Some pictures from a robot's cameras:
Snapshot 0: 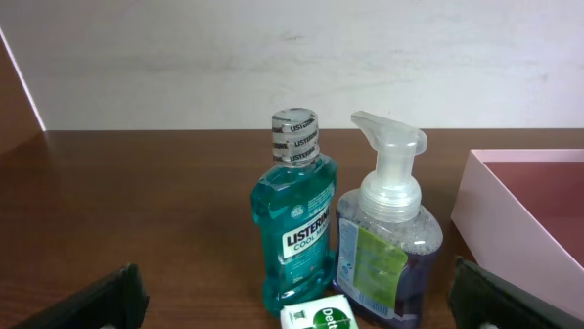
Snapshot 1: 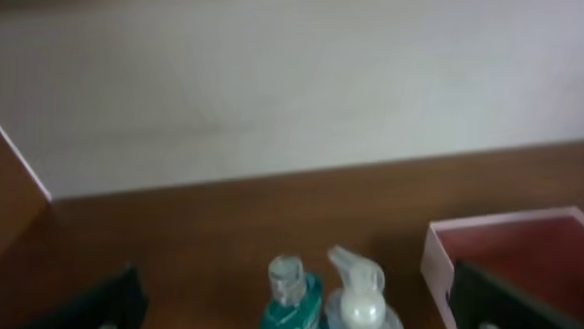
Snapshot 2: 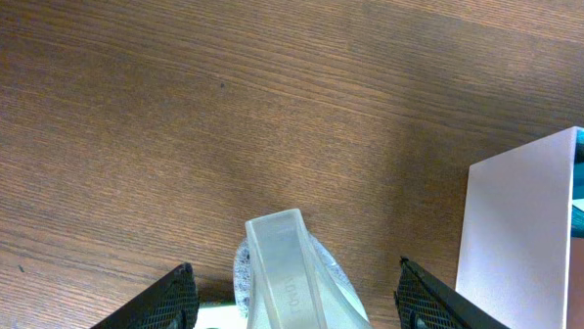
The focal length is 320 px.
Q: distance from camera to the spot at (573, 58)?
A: 261mm
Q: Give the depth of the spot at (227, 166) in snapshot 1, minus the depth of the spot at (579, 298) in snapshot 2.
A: 464mm
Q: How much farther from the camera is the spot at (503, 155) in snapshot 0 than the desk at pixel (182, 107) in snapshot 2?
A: 75mm
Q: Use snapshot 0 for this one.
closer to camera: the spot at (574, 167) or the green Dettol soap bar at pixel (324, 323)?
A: The green Dettol soap bar at pixel (324, 323)
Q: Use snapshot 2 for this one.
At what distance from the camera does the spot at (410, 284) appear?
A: 84mm
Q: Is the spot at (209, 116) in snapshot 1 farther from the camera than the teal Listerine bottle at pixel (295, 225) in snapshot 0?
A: Yes
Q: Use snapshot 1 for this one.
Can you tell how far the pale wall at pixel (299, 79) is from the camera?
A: 576mm
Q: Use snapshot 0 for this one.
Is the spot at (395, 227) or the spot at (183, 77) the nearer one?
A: The spot at (395, 227)
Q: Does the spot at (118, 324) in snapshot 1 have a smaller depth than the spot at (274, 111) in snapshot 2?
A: Yes
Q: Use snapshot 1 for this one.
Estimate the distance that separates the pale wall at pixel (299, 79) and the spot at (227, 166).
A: 243mm
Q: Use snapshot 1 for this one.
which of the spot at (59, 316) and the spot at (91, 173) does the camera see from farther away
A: The spot at (91, 173)
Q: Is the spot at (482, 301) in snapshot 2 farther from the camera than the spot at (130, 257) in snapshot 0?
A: No
